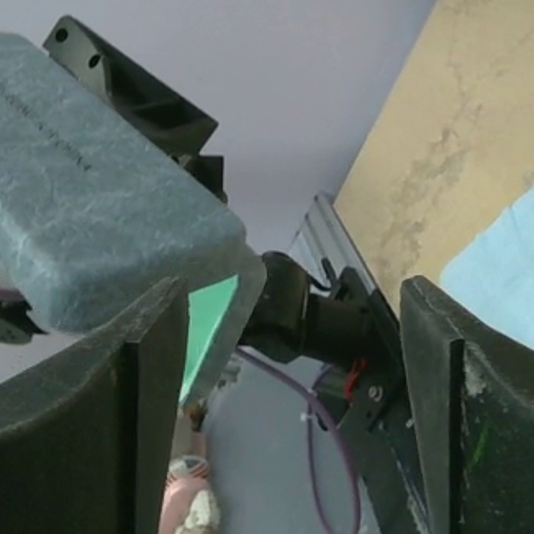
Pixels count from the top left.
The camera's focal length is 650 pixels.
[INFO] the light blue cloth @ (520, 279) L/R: right
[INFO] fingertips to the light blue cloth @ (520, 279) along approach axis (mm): 181
